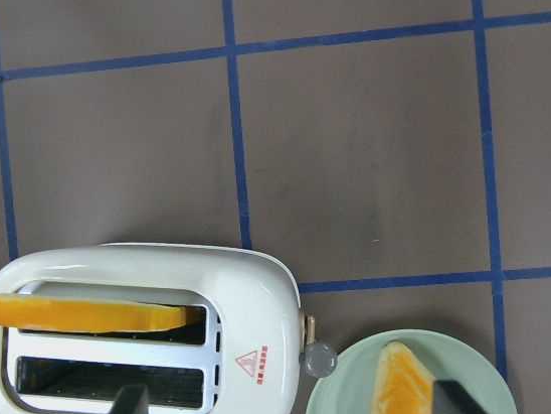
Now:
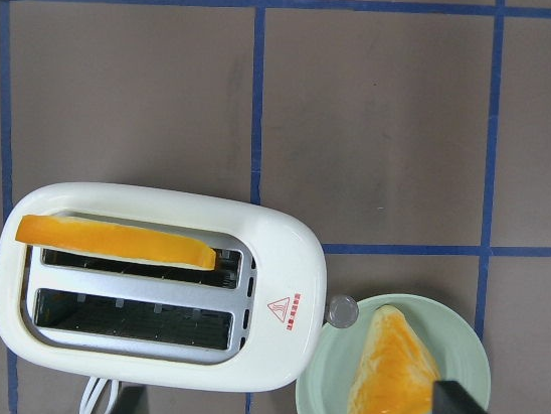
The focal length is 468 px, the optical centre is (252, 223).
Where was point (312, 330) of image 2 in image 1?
[285, 383]
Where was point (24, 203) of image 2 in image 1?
[0, 276]
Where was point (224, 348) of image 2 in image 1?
[199, 405]
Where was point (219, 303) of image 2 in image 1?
[189, 360]
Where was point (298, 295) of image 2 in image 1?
[265, 348]
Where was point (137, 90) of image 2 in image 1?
[123, 149]
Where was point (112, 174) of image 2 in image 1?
[106, 232]
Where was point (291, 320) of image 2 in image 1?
[260, 374]
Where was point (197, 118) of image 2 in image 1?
[182, 169]
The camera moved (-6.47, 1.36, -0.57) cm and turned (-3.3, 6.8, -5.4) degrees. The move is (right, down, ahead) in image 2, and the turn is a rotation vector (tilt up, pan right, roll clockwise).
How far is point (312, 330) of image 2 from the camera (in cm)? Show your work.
In image 1: (285, 383)
Lens distortion: small
With the camera's turn undone = (285, 383) rotated by (3.3, -6.8, 5.4) degrees = (216, 353)
Disparity in x = 216 - 312 = -96 px
Pixels from centre = 216 - 252 = -36 px
Depth = (focal length × move right - pixels from centre × move ahead) / disparity = (468 × (-6.47) - (-36) × (-0.57)) / (-96) = (-3027.96 - 20.52) / (-96) = -3048.48 / (-96) = 31.8 cm
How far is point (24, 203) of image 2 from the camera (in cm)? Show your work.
In image 1: (0, 276)
Lens distortion: small
With the camera's turn undone = (0, 276) rotated by (3.3, -6.8, 5.4) degrees = (-79, 223)
Disparity in x = -79 - 24 = -103 px
Pixels from centre = -79 - 252 = -331 px
Depth = (focal length × move right - pixels from centre × move ahead) / disparity = (468 × (-6.47) - (-331) × (-0.57)) / (-103) = (-3027.96 - 188.67) / (-103) = -3216.63 / (-103) = 31.2 cm
